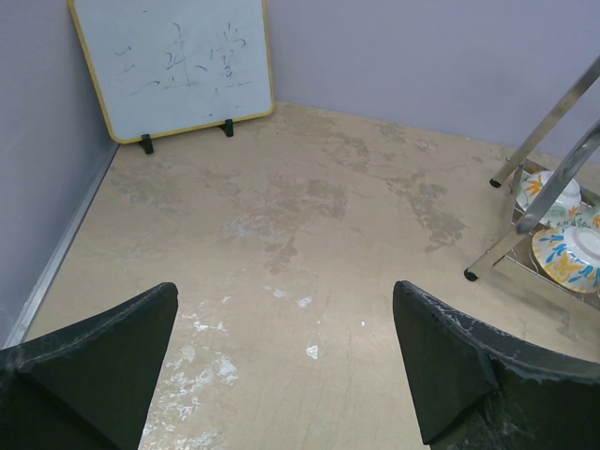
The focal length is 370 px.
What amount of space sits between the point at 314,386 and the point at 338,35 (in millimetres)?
598

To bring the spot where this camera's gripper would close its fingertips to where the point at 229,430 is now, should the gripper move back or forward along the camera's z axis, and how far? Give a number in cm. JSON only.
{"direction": "forward", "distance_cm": 25.3}

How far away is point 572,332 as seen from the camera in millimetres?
573

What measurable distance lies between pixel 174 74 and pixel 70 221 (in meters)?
0.280

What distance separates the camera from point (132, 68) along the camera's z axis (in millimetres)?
552

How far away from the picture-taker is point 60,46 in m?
0.470

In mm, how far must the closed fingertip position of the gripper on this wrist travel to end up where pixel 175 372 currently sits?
343

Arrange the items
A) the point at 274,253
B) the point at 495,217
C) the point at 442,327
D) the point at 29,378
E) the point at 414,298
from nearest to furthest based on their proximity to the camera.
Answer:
the point at 29,378
the point at 442,327
the point at 414,298
the point at 274,253
the point at 495,217

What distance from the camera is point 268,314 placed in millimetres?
489

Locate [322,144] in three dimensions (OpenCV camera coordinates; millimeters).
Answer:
(34, -162, 713)

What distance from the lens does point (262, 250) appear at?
545mm

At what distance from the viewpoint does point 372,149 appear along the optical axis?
73.6 centimetres

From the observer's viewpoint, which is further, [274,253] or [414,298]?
[274,253]

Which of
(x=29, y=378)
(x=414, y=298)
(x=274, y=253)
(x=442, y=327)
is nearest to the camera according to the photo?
(x=29, y=378)

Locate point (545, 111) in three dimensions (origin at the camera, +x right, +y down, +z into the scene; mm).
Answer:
(512, -249, 767)

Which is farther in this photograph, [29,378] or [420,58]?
[420,58]

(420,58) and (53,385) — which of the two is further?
(420,58)

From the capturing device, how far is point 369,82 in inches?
29.07

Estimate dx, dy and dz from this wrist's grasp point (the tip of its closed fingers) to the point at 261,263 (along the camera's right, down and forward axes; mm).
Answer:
(-55, 27, 384)

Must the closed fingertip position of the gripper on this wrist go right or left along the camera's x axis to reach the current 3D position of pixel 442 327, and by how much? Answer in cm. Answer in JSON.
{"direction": "right", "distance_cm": 4.3}

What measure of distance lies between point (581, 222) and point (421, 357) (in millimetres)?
696

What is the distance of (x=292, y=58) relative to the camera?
2.319ft

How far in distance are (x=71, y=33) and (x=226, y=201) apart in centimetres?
30.9

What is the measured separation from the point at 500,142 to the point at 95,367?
36.56 inches

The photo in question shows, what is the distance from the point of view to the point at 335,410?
43.5 cm

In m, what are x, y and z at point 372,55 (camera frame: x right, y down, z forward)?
(0.131, -0.332, 0.698)

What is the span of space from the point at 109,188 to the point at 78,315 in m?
0.203
